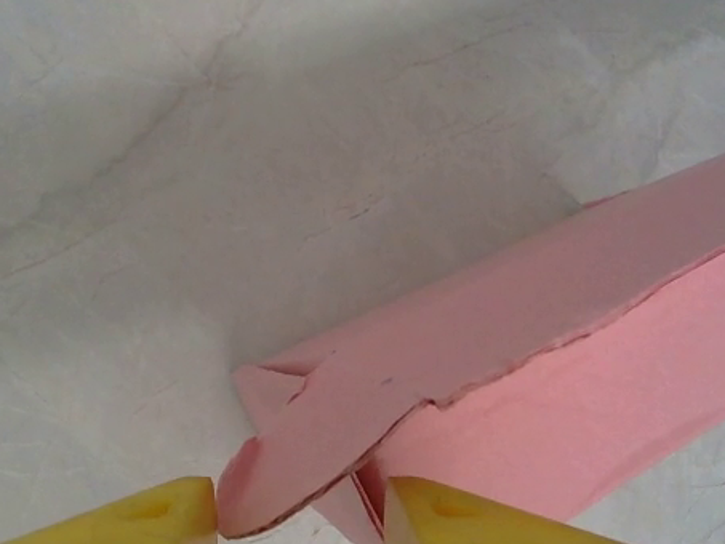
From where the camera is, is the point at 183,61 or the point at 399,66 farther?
the point at 399,66

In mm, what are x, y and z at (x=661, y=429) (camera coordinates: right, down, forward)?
(60, 32, 132)

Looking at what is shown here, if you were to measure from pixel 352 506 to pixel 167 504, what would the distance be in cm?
5.0

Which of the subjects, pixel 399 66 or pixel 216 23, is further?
pixel 399 66

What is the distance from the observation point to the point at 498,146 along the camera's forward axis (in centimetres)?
25.5

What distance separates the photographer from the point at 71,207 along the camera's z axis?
0.198m

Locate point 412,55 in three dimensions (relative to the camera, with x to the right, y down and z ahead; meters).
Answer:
(0.019, -0.085, 0.249)

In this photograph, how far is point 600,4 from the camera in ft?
0.931

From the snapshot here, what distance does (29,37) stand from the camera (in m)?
0.202

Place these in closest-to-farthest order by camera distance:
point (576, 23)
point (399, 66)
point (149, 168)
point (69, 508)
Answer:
point (69, 508) < point (149, 168) < point (399, 66) < point (576, 23)

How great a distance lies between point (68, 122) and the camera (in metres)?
0.202

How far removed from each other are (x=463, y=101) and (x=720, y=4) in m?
0.147

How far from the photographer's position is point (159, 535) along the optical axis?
70 millimetres

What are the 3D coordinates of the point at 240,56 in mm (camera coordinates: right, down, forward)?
(-45, -79, 226)

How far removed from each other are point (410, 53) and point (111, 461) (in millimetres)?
185

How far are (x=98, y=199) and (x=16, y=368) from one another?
60 millimetres

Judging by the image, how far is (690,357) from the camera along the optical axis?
13.4cm

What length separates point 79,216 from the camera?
199 millimetres

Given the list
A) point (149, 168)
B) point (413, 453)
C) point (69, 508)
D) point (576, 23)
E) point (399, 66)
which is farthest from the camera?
point (576, 23)

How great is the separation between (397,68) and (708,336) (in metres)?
0.155

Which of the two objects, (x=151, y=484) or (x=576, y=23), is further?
(x=576, y=23)

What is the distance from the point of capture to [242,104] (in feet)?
0.733

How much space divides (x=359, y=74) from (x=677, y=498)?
0.204 meters
